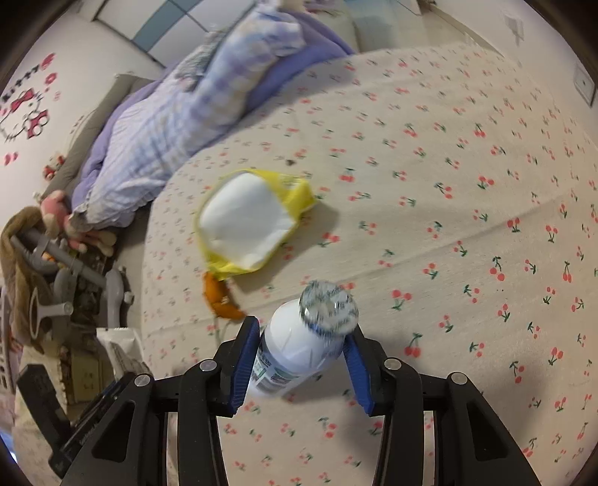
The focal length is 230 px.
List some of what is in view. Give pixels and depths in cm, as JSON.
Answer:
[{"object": "small white bottle", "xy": [299, 344], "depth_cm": 9.3}, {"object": "yellow wrapper", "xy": [242, 221], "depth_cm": 18.0}, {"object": "orange peel", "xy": [220, 299], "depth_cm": 21.0}]

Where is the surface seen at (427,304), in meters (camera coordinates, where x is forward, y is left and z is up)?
(0.145, -0.090, -0.029)

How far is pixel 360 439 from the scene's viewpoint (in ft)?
0.437

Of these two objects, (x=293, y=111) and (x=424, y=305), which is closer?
(x=424, y=305)

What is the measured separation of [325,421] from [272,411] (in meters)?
0.051

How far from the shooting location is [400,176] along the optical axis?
7.14 inches

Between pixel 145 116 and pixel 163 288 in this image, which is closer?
pixel 163 288

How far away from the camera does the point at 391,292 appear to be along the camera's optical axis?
16.0 cm

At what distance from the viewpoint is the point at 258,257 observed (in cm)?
19.5

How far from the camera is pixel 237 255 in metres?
0.193

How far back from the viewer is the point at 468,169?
5.96 inches

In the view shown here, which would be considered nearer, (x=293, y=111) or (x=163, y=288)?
(x=293, y=111)

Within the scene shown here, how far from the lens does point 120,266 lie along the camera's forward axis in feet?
3.822

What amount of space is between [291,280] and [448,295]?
12.8 cm

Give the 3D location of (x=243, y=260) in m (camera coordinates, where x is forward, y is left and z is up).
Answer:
(0.195, 0.049, 0.002)

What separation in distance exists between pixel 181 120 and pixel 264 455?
504mm

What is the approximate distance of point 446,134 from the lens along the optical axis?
0.551 ft

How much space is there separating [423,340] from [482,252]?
0.262 ft
